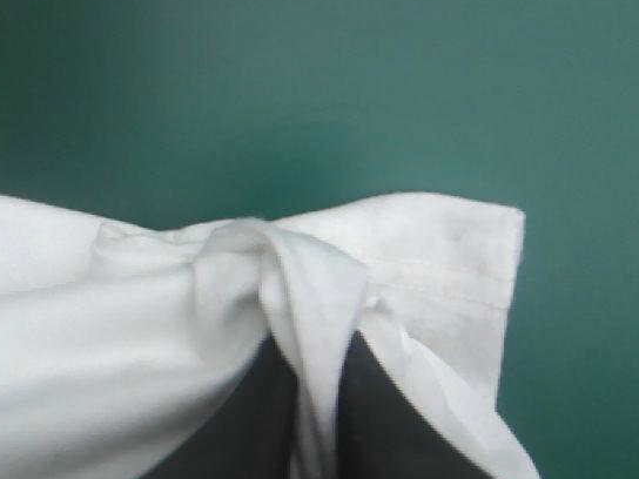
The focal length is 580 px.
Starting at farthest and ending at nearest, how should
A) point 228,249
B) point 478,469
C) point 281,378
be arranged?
point 228,249 → point 281,378 → point 478,469

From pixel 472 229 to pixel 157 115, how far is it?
81 millimetres

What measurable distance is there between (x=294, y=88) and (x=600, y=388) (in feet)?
0.350

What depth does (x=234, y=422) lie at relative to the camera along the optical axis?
0.083 metres

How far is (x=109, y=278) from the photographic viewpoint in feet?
0.437

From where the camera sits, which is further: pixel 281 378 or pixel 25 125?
pixel 25 125

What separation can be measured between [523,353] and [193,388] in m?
0.081

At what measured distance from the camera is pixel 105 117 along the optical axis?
0.456ft

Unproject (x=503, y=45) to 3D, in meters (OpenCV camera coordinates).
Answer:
(0.045, -0.047, 0.141)

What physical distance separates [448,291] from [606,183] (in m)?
0.048

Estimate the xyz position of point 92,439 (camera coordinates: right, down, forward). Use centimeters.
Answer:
(-5.0, 4.4, 13.0)

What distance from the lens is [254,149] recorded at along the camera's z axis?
0.141 m

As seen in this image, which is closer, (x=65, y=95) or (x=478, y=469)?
(x=478, y=469)

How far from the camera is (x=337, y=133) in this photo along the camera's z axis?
0.464ft

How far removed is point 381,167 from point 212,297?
2.03 inches

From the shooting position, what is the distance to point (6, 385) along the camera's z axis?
0.131 metres

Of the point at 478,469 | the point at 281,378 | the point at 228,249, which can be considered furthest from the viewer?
the point at 228,249

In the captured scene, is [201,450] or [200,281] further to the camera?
[200,281]

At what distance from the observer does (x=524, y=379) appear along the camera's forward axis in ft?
0.487

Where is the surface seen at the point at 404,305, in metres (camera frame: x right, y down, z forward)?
(0.020, 0.016, 0.140)

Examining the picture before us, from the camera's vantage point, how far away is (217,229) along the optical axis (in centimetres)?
13.2

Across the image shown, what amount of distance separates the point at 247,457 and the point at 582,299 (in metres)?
0.105

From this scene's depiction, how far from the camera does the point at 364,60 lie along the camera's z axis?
14.0cm
